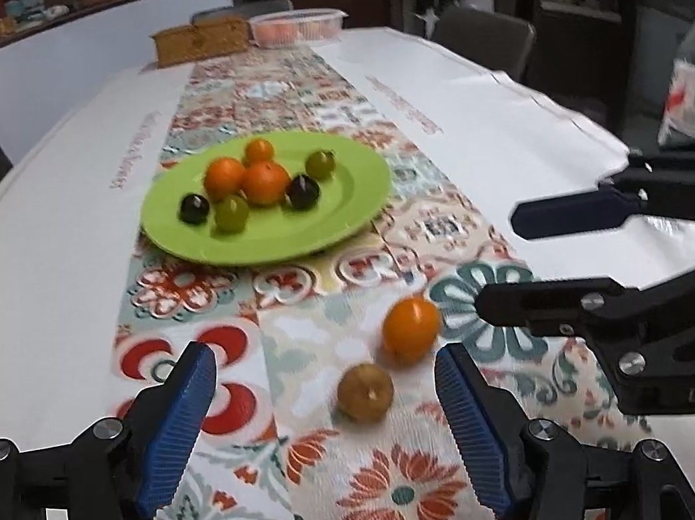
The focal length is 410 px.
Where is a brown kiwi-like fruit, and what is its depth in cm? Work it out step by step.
Position in the image: (364, 391)
Endpoints: (349, 417), (381, 368)
Span in pixels = √((381 − 349)² + (417 − 368)²) = 59 px
True span ≈ 2.8 cm
Depth = focal length × true span ÷ span in pixels = 410 × 2.8 ÷ 59 = 19.5 cm
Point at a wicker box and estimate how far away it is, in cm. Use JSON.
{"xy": [223, 35], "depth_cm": 94.8}
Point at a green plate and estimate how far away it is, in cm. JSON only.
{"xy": [205, 243], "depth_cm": 29.5}
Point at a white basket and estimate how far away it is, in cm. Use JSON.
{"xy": [283, 29], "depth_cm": 95.7}
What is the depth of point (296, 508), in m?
0.156
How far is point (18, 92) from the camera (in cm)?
114.8
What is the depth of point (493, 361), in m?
0.210
